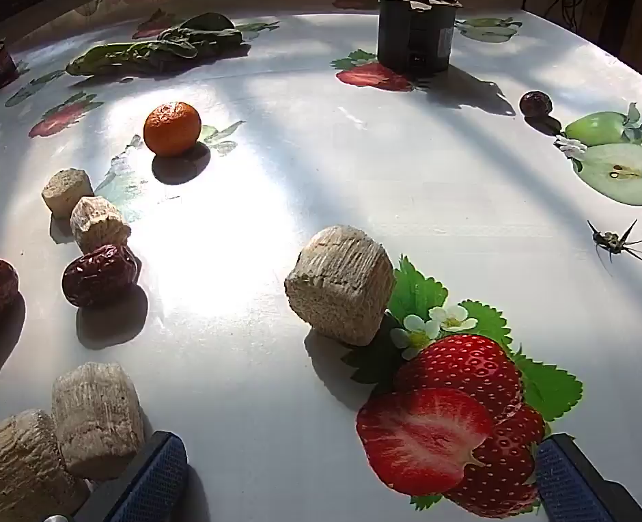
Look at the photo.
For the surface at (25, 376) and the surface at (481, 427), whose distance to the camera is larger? surface at (25, 376)
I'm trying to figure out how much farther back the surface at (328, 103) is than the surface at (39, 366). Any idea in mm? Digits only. 121
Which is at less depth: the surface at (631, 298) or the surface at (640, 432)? surface at (640, 432)
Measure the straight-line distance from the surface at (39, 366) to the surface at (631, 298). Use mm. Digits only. 237
